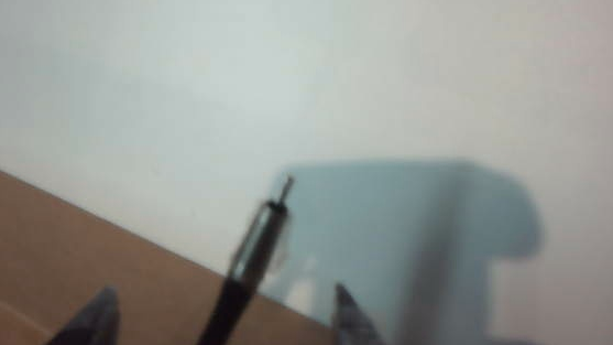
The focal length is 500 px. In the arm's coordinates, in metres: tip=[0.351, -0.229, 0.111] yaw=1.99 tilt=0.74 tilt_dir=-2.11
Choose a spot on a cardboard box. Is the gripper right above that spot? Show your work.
Cardboard box: pixel (10, 258)
Spot straight below the gripper: (358, 235)
Offset right in the picture: about -0.096 m
Offset up in the picture: about -0.007 m
Picture right, in the arm's axes = (cos(yaw), sin(yaw)) = (cos(1.99), sin(1.99)) = (-0.407, 0.913)
Picture up, in the arm's axes = (-sin(yaw), cos(yaw)) = (-0.913, -0.407)
Move = offset right * picture right + offset up * picture up = -0.096 * (-0.407, 0.913) + (-0.007) * (-0.913, -0.407) = (0.045, -0.085) m
Target = tip + move = (0.351, -0.229) + (0.045, -0.085) = (0.396, -0.314) m
Distance to move = sqrt(0.045^2 + (-0.085)^2) = 0.096 m
Lined up (within 0.02 m)? 0.096 >= 0.02, so no
